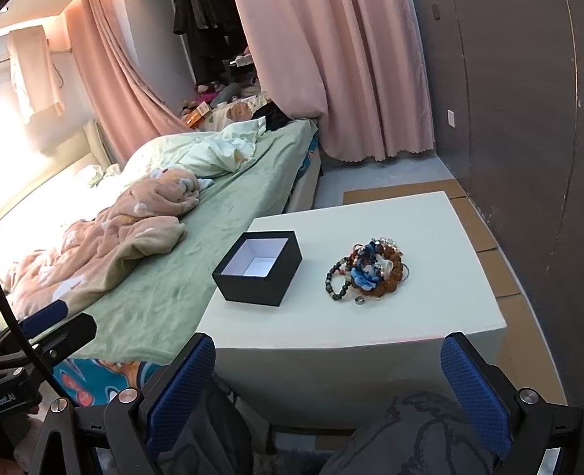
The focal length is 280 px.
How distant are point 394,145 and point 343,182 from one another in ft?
1.496

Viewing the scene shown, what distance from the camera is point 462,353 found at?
0.271ft

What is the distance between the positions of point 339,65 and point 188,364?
1.849m

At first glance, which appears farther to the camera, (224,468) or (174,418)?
(224,468)

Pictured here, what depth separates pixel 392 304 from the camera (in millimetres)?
353

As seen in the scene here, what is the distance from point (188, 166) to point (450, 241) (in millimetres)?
992

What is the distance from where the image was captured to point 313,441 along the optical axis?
59.4 centimetres

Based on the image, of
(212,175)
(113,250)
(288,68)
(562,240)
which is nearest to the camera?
(562,240)

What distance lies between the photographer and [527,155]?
2.019ft

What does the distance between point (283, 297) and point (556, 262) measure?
0.726 meters

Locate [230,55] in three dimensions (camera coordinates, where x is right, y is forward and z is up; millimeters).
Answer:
(-639, 2302, 1760)

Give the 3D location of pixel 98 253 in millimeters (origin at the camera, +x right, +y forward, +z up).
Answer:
(-609, 741, -37)

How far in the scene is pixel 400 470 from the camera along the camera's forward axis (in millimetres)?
172

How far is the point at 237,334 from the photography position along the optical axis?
39.2 centimetres

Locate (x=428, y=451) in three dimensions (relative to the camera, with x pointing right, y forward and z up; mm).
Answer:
(117, 179, -192)

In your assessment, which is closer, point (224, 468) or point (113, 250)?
point (224, 468)

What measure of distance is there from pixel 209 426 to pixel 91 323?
27.5 cm

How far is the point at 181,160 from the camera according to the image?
1.124 metres

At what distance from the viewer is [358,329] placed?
33.8cm

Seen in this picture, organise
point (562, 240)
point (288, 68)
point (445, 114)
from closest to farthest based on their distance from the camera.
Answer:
point (562, 240) → point (445, 114) → point (288, 68)

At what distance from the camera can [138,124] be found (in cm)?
202.8

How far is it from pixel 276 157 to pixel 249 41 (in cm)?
100.9

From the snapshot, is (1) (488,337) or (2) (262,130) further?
(2) (262,130)
